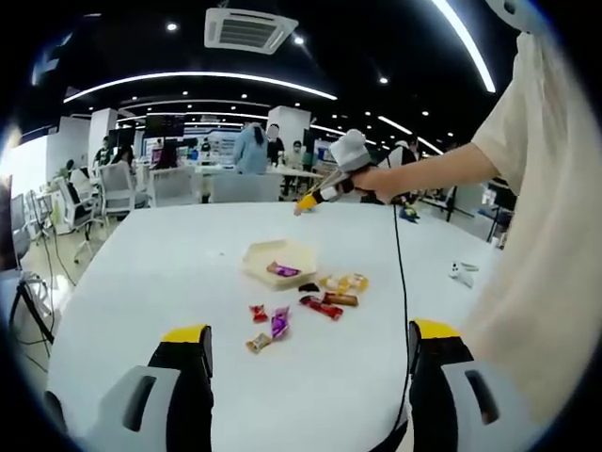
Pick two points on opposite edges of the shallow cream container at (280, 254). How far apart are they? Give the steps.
Actual span ≈ 20.3 cm
Edge pixels: (244, 270), (315, 259)
Span in pixels = √((315 − 244)² + (270 − 259)²) = 72 px
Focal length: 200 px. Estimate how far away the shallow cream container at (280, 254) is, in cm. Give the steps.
Distance from the camera = focal length × actual span ÷ span in pixels = 200 × 20.3 ÷ 72 = 56.4 cm
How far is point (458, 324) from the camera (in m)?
0.372
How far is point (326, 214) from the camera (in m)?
1.129
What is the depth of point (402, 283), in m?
0.546
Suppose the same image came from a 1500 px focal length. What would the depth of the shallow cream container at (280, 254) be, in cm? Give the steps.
Distance from the camera = focal length × actual span ÷ span in pixels = 1500 × 20.3 ÷ 72 = 422.9 cm
